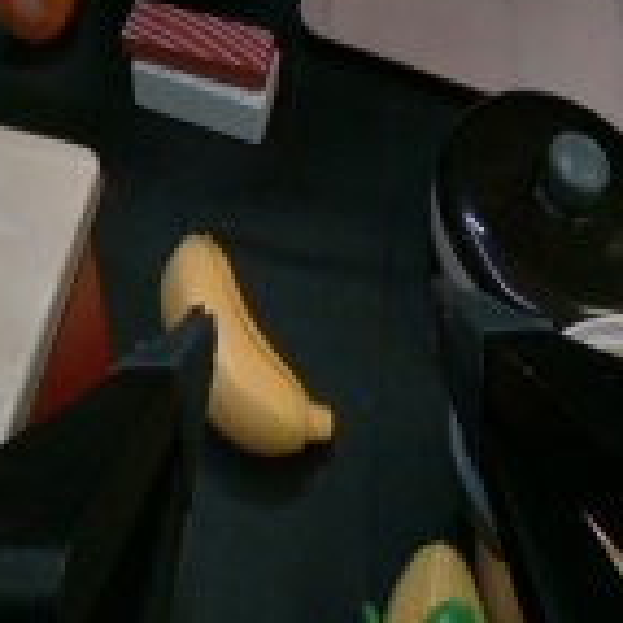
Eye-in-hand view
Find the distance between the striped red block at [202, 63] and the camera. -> Looks like 35.9cm.
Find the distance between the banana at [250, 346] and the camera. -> Looks like 28.4cm.
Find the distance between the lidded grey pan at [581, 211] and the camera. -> Looks like 30.5cm.
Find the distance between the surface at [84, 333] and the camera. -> Looks like 22.3cm.
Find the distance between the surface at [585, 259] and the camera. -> Looks like 30.1cm.
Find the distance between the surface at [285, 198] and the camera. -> Looks like 36.6cm.
